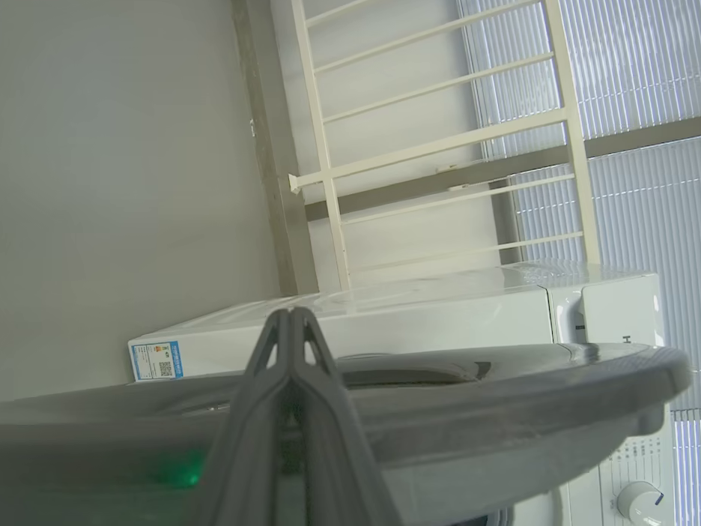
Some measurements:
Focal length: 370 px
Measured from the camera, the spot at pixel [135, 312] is 64 centimeters away.
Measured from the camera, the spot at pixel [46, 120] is 51 centimeters away.
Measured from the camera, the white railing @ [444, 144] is 107 centimeters away.
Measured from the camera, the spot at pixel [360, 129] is 112 centimeters away.
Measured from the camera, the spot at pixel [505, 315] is 45 centimeters away.
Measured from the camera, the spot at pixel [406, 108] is 108 centimeters away.
